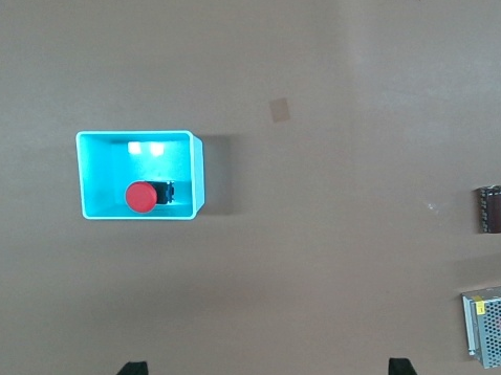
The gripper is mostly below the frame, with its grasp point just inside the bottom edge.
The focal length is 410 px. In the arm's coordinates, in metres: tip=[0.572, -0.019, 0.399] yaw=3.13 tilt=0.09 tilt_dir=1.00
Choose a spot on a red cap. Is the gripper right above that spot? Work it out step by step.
Red cap: pixel (140, 193)
Where the gripper would land: (303, 212)
Error right in the picture ≈ -0.195 m
Error up in the picture ≈ 0.038 m
Picture right, in the arm's axes = (cos(yaw), sin(yaw)) = (cos(3.13), sin(3.13)) = (-1.000, 0.012)
Picture up, in the arm's axes = (-sin(yaw), cos(yaw)) = (-0.012, -1.000)
Move = error right · picture right + error up · picture up = -0.195 · (-1.000, 0.012) + 0.038 · (-0.012, -1.000) = (0.195, -0.040) m
Goal = tip + move = (0.572, -0.019) + (0.195, -0.040) = (0.767, -0.059) m
Distance to move = √(0.195² + (-0.040)²) = 0.199 m
Lined up (within 0.02 m)? 0.199 ≥ 0.02, so no
